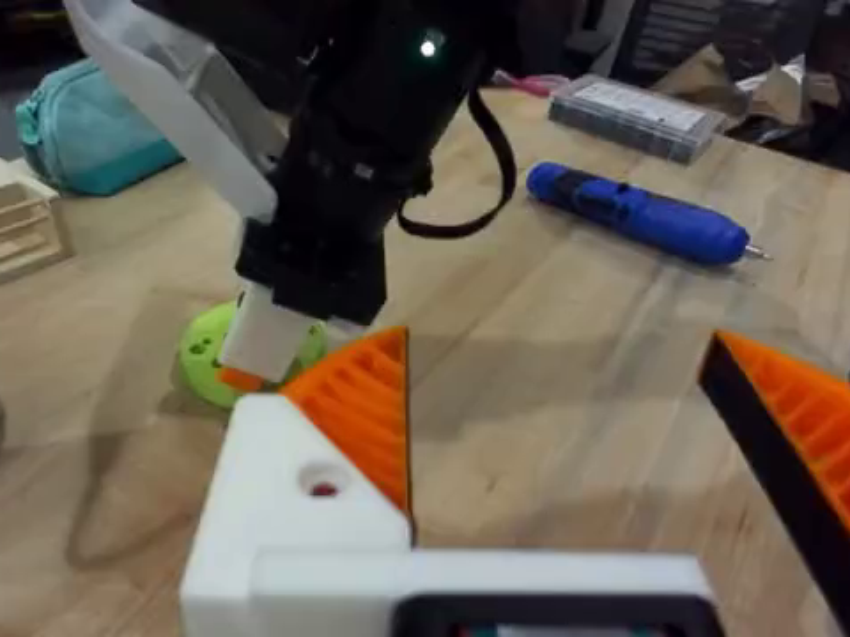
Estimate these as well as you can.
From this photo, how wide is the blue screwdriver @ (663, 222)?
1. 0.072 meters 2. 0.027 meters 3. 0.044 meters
3.
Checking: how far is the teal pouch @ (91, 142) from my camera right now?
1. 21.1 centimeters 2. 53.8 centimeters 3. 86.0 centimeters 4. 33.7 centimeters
2.
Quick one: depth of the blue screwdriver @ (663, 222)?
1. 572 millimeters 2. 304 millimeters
1.
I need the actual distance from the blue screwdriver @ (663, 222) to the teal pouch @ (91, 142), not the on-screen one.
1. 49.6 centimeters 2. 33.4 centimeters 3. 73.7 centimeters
1.
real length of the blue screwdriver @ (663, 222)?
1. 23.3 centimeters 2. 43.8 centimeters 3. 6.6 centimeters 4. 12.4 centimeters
1.
